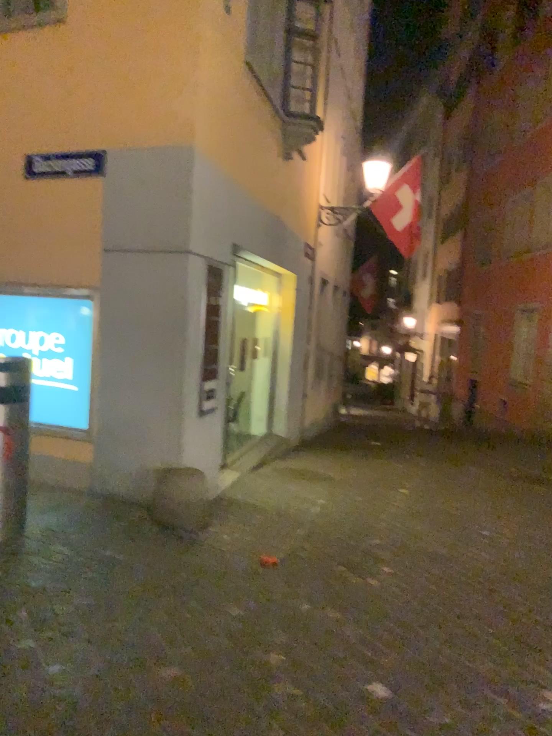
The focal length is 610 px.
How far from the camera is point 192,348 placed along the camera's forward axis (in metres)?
4.82

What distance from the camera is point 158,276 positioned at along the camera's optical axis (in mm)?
4898

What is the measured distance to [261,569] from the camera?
404 cm

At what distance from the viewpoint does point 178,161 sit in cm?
481

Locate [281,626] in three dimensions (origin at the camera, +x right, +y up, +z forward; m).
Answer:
(0.04, -1.41, 3.25)

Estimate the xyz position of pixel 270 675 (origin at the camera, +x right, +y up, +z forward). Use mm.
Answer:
(-21, -1426, 2775)

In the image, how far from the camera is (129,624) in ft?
10.3

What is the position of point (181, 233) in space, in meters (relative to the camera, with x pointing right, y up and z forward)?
(-0.73, 0.99, 4.80)

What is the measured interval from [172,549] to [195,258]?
2.19 metres

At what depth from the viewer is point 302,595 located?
367 centimetres

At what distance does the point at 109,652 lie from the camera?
2865 millimetres

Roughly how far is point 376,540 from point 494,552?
2.92ft

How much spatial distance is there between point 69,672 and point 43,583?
93cm

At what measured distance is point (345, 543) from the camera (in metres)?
4.66

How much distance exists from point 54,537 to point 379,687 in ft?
8.02

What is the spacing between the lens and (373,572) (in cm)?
413

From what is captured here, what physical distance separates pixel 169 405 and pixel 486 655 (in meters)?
2.85
